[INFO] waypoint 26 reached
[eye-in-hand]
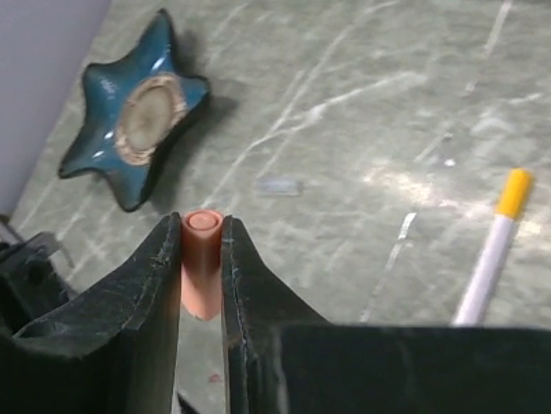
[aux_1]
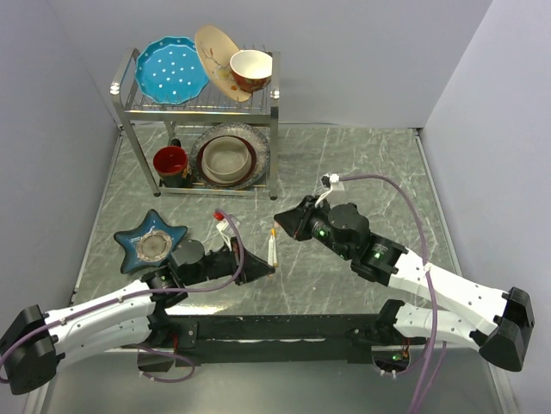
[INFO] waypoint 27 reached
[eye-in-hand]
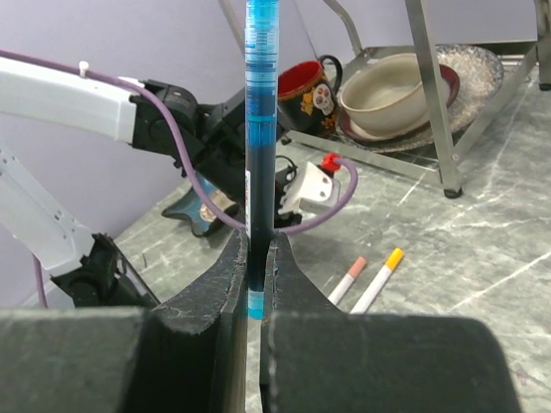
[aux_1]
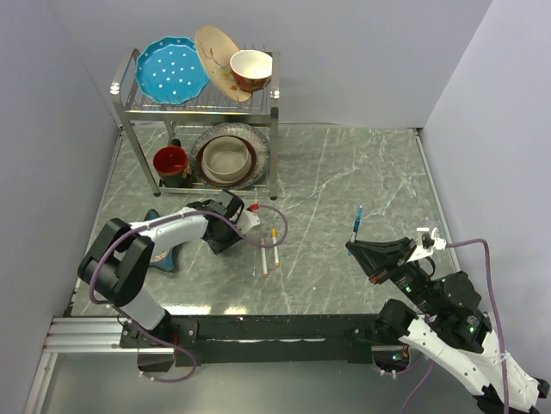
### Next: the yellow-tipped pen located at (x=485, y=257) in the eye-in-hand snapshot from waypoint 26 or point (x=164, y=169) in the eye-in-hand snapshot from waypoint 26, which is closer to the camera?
the yellow-tipped pen located at (x=485, y=257) in the eye-in-hand snapshot from waypoint 26

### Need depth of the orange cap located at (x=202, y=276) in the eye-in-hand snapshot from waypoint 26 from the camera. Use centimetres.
roughly 15 centimetres

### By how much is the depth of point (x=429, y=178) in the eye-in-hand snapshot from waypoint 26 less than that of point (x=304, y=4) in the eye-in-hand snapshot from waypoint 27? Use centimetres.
59 centimetres

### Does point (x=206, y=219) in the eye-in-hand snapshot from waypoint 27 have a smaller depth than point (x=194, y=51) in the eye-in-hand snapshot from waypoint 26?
no

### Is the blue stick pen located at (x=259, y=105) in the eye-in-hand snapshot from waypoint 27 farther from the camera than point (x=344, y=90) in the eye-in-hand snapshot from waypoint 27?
no

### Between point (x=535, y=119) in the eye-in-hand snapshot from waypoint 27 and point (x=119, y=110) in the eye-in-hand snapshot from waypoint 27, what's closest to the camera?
point (x=119, y=110) in the eye-in-hand snapshot from waypoint 27

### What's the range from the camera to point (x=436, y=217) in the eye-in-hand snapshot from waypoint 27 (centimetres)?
roughly 52 centimetres

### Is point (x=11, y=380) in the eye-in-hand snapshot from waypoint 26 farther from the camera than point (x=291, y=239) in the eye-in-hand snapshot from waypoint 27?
no

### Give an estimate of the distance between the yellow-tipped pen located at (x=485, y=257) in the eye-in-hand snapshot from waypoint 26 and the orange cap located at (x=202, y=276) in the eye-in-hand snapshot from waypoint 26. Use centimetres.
roughly 25 centimetres

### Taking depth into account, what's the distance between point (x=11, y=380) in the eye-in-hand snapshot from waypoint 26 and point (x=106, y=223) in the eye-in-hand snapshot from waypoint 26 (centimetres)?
roughly 56 centimetres

